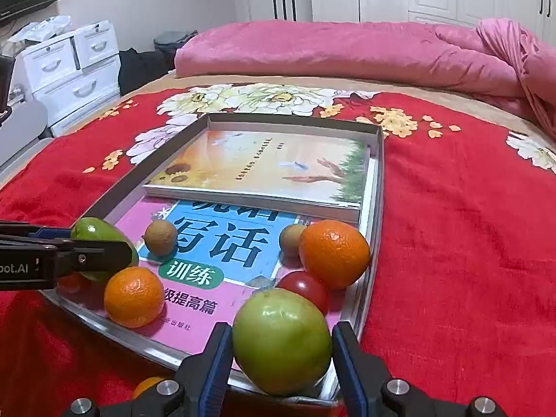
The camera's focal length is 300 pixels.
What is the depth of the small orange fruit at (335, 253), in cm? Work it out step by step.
Real span: about 4.2 cm
Endpoints: (305, 229), (361, 274)
Apparent span = sqrt((361 - 305)^2 + (274 - 229)^2) = 72 px
Distance = focal length * real span / apparent span = 300 * 4.2 / 72 = 17.5 cm
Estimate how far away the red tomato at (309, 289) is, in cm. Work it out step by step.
Real span: about 2.7 cm
Endpoints: (285, 275), (329, 301)
Apparent span = sqrt((329 - 285)^2 + (301 - 275)^2) = 51 px
Distance = focal length * real span / apparent span = 300 * 2.7 / 51 = 15.9 cm
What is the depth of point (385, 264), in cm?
19.6
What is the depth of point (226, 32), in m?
0.692
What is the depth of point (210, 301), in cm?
18.3
